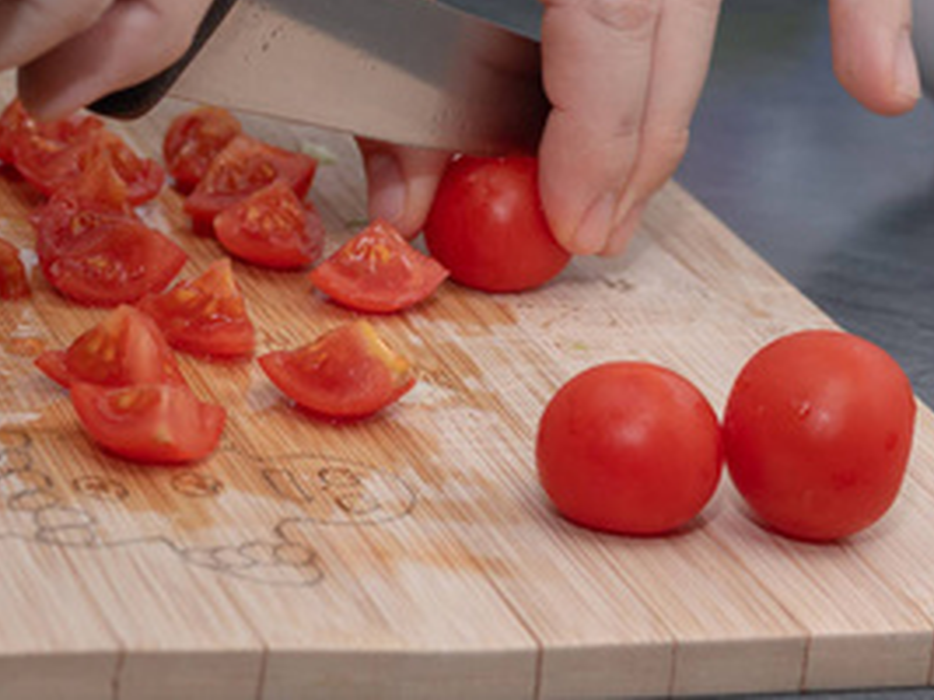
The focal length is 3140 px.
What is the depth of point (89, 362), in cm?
54.9
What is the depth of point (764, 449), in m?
0.528
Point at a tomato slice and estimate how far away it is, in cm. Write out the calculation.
Location: (341, 372)
Edge pixels: (264, 372), (414, 372)
Size in pixels = 414 − 264 = 150 px
Real size ≈ 2.7 cm
Distance = focal length × real size ÷ size in pixels = 3140 × 2.7 ÷ 150 = 56.5 cm
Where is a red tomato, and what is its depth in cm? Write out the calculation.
Location: (820, 432)
Edge pixels: (809, 537), (830, 334)
Size in pixels = √((830 − 809)² + (537 − 334)²) = 204 px
Real size ≈ 3.4 cm
Distance = focal length × real size ÷ size in pixels = 3140 × 3.4 ÷ 204 = 52.3 cm
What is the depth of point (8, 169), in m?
0.662
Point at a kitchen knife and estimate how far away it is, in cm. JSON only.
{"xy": [232, 47], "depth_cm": 57.6}
